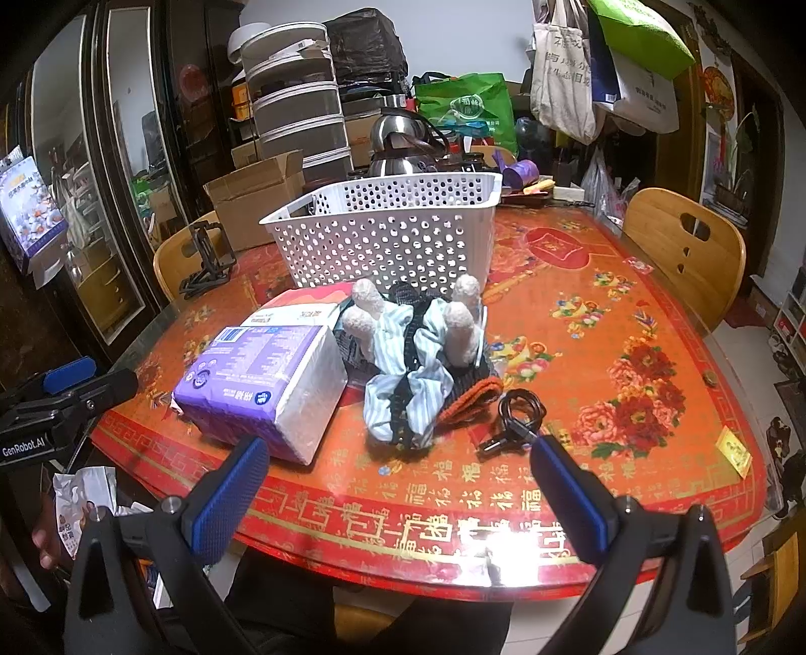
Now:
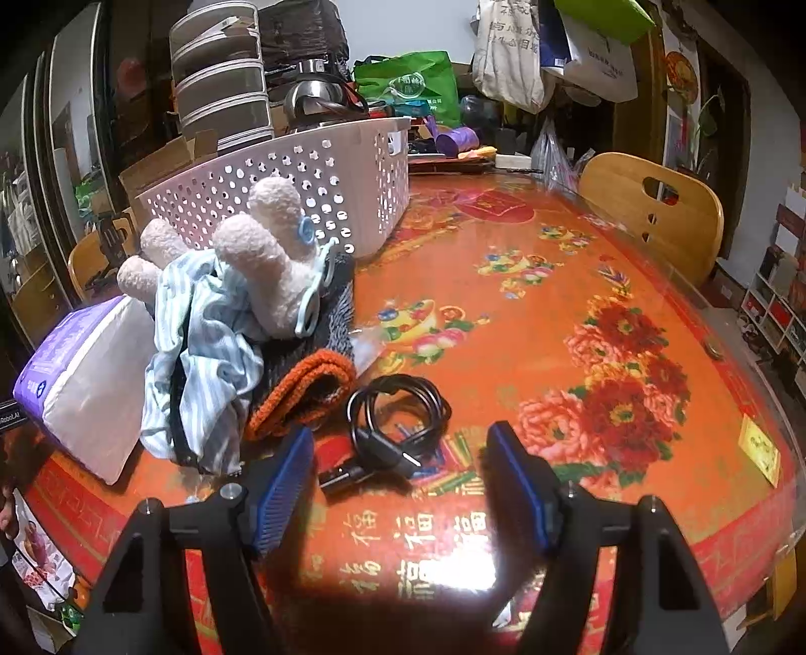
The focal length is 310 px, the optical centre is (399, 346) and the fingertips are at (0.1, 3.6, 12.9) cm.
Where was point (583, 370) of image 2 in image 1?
[617, 389]
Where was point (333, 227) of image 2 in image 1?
[454, 276]
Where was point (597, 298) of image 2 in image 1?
[631, 339]
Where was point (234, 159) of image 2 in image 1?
[378, 215]
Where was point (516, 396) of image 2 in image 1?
[578, 403]
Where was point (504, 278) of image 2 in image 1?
[570, 321]
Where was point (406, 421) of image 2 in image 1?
[519, 415]
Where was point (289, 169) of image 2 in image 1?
[426, 231]
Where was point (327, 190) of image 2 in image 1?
[454, 250]
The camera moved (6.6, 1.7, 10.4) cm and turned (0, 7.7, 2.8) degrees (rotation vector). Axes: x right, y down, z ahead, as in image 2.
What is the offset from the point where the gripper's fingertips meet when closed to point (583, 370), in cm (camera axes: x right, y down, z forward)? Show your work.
Same point in image 1: (617, 389)
Lens distortion: too large to triangulate
Depth: about 15.4 cm
Right of the camera: about 10.5 cm
Down from the camera: about 1.4 cm
Offset = (right, down, depth) - fingertips = (10.5, 1.4, 15.4) - (0.1, 3.6, 12.9) = (10.4, -2.2, 2.5) cm
Would the fingertips close on that exact spot? no
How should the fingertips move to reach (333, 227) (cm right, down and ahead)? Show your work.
Same point in image 1: (454, 276)
Lens distortion: too large to triangulate
Depth: about 23.8 cm
Right of the camera: about -5.4 cm
Down from the camera: about -9.8 cm
Offset = (right, down, depth) - fingertips = (-5.4, -9.8, 23.8) - (0.1, 3.6, 12.9) = (-5.5, -13.4, 10.9) cm
Would the fingertips close on that exact spot? no
